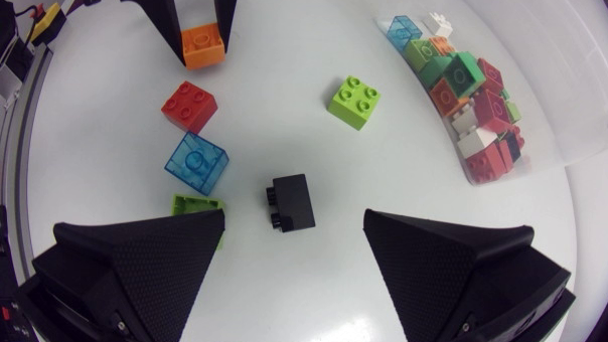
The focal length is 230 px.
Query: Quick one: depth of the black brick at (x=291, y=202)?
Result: Estimated at 13 cm.
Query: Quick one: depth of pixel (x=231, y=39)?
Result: Estimated at 19 cm.
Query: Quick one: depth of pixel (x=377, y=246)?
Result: Estimated at 9 cm.
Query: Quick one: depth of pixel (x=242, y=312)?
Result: Estimated at 13 cm.
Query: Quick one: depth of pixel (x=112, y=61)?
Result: Estimated at 17 cm.
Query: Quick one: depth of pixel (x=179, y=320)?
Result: Estimated at 6 cm.
